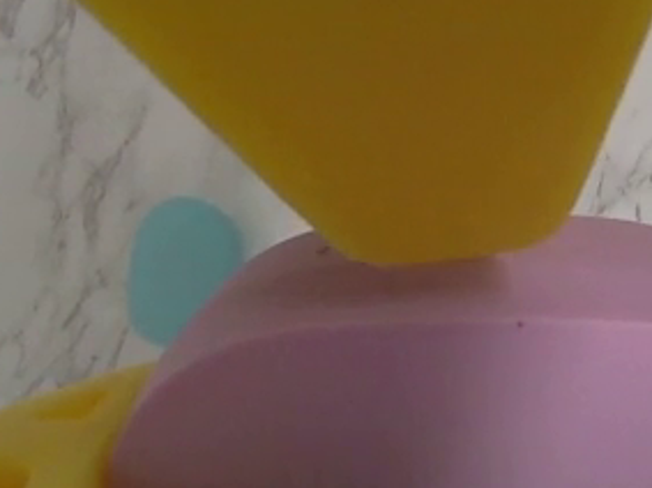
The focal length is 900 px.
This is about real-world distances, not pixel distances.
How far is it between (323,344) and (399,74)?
0.077 ft

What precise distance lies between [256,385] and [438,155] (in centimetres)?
2.2

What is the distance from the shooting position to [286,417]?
0.215 ft

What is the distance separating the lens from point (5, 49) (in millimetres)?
460

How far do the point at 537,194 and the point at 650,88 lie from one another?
11.71 inches

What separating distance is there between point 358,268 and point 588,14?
35mm

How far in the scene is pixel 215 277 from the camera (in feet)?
1.164

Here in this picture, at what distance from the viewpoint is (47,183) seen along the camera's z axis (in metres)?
0.430

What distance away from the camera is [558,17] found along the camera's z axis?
0.138 ft

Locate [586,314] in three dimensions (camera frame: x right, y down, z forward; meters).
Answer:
(0.018, 0.005, 0.060)

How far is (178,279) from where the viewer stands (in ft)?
1.184

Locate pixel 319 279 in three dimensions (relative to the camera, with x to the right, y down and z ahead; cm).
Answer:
(0.0, 0.3, 7.2)

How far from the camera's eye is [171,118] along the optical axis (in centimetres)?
41.2

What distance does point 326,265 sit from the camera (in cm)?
7.5

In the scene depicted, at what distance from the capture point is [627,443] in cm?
6.1

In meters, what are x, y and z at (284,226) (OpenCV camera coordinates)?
(-0.016, -0.008, 0.378)

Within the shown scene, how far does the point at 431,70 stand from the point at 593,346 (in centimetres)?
2.4
